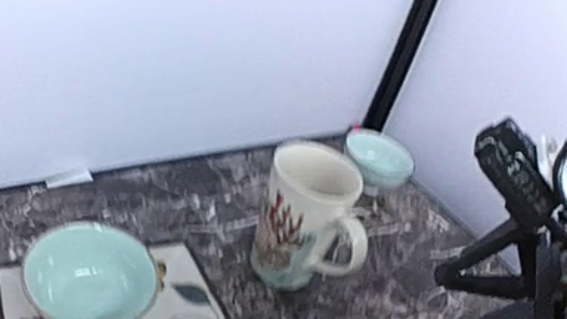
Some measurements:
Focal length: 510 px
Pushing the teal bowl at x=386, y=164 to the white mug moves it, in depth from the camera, closer
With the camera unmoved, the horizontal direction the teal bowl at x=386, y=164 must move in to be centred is left.
